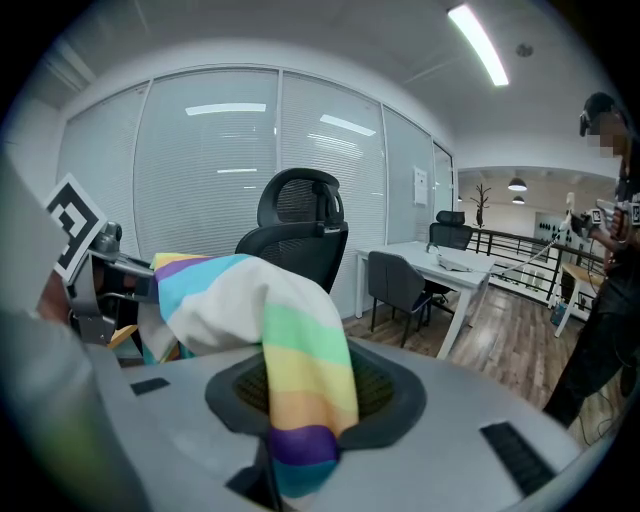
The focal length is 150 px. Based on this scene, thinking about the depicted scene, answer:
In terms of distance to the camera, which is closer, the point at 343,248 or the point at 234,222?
the point at 343,248

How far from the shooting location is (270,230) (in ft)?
1.00

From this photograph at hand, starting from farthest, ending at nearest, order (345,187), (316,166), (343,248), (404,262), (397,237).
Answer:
(397,237) → (345,187) → (316,166) → (404,262) → (343,248)

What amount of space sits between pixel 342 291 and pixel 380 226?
2.468 feet

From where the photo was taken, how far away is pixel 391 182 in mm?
1379

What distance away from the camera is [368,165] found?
123.0cm

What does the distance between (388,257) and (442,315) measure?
1226 millimetres

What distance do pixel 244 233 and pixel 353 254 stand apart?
0.94 metres

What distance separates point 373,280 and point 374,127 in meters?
1.46

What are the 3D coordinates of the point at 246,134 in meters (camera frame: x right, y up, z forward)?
(-0.496, 0.851, 0.793)

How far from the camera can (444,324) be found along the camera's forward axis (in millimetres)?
1223

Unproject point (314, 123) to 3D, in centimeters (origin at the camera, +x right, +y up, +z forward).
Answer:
(-4.0, 107.2, 95.1)

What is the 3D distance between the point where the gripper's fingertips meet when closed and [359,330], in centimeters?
141.9

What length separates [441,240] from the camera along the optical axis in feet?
4.73

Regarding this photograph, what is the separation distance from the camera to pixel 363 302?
153.0cm

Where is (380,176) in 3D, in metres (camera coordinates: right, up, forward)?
(0.594, 0.814, 1.311)

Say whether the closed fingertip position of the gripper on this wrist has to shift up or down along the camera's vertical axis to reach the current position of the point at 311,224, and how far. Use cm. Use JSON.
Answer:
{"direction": "up", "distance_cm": 14.5}

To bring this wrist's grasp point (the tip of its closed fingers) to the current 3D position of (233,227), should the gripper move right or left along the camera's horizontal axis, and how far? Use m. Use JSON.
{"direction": "left", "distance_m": 0.568}

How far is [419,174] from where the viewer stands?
1.54 meters

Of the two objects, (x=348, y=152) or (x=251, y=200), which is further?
(x=348, y=152)

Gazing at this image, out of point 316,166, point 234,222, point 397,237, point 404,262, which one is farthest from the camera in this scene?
point 397,237

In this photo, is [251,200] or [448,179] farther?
[448,179]

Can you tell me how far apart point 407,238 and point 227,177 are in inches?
74.21

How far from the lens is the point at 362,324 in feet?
4.61

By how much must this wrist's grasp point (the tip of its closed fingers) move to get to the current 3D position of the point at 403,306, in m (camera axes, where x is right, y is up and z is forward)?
(0.560, -0.255, 0.795)

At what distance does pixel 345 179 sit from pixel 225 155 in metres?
0.92

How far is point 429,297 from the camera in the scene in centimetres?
103.5
